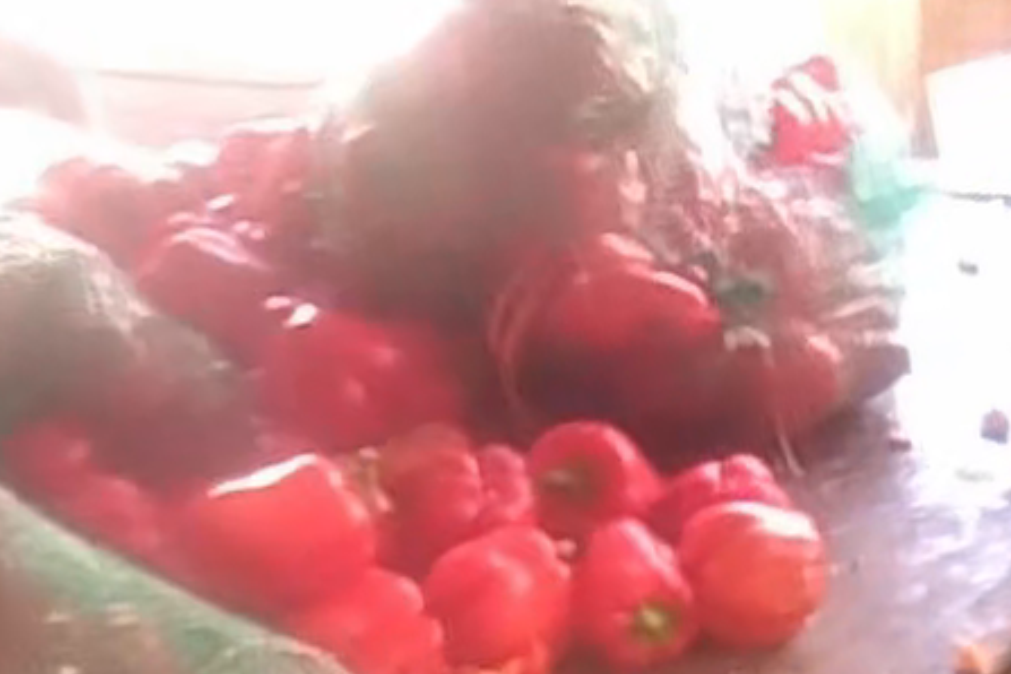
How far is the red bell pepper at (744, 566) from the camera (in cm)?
105.1
